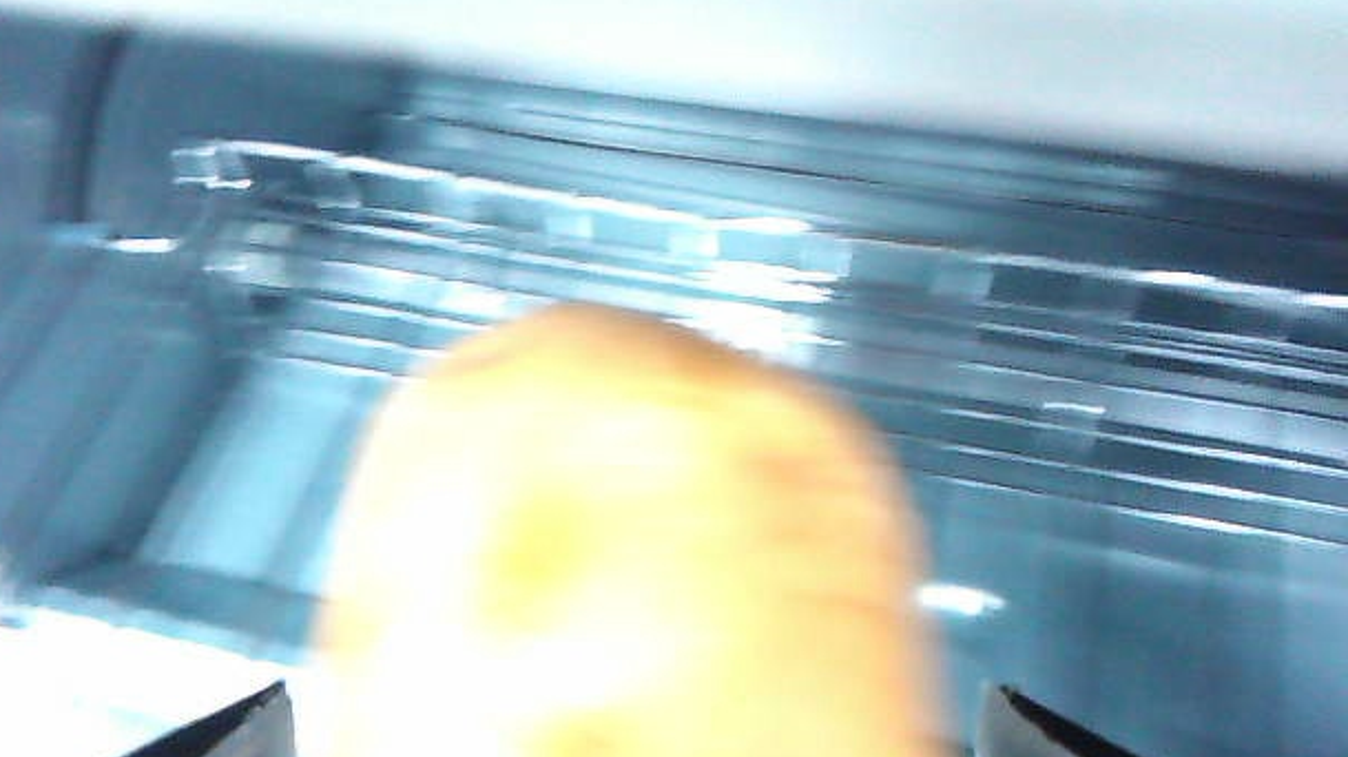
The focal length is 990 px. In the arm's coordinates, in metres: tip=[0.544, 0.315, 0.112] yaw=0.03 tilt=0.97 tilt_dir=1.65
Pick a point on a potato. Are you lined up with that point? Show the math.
Potato: pixel (620, 676)
Where the gripper would land if it went straight down: (656, 707)
Offset right in the picture ≈ 0.000 m
Offset up in the picture ≈ -0.018 m (measured parallel to the ground, though from here the point appears above the landing spot)
Picture right, in the arm's axes = (cos(yaw), sin(yaw)) = (cos(0.03), sin(0.03)) = (1.000, 0.030)
Picture up, in the arm's axes = (-sin(yaw), cos(yaw)) = (-0.030, 1.000)
Move = offset right · picture right + offset up · picture up = 0.000 · (1.000, 0.030) + (-0.018) · (-0.030, 1.000) = (0.001, -0.018) m
Target = tip + move = (0.544, 0.315) + (0.001, -0.018) = (0.545, 0.297) m
Length of the move = √(0.001² + (-0.018)²) = 0.018 m
Lined up (within 0.02 m)? 0.018 < 0.02, so yes
